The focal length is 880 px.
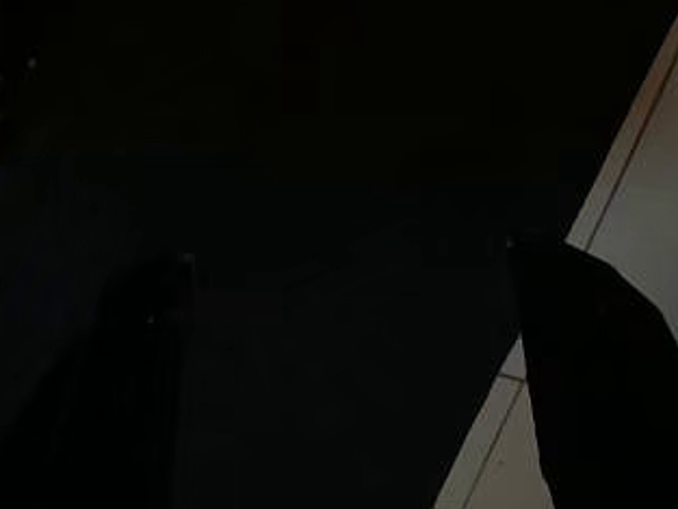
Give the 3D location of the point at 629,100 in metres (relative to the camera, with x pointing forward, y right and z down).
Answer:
(0.720, 0.236, -0.126)

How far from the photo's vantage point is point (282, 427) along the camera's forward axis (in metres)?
0.76

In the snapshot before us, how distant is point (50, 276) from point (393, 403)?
0.30 m

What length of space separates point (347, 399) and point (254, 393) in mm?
80

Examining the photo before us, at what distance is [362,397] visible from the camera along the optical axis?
763 mm

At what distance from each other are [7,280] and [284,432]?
0.26m

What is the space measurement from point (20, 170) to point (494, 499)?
1.685ft

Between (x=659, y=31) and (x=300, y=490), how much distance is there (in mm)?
484

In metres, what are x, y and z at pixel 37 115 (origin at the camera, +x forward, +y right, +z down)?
(0.607, -0.215, -0.098)

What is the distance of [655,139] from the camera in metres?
0.74

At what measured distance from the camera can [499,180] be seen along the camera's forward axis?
2.350 ft

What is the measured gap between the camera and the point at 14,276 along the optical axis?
2.148 ft

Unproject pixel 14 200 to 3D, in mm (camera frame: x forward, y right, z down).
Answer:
(633, -239, -40)

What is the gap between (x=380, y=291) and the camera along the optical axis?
2.389 ft

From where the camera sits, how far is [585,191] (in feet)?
2.43

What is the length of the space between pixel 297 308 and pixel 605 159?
28.1 cm

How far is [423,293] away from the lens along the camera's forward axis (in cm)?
73.8

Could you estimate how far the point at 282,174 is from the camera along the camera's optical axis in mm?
669
